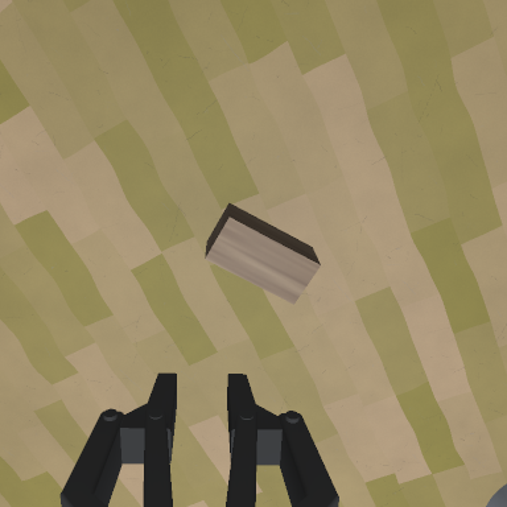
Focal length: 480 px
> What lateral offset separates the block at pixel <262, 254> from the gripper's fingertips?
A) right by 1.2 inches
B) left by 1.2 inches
A
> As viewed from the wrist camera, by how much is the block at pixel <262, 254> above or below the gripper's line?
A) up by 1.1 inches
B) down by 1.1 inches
A
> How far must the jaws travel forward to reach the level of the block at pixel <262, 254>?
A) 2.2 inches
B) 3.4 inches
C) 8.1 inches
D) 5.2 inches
B
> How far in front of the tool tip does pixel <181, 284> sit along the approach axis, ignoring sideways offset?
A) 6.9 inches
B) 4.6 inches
B
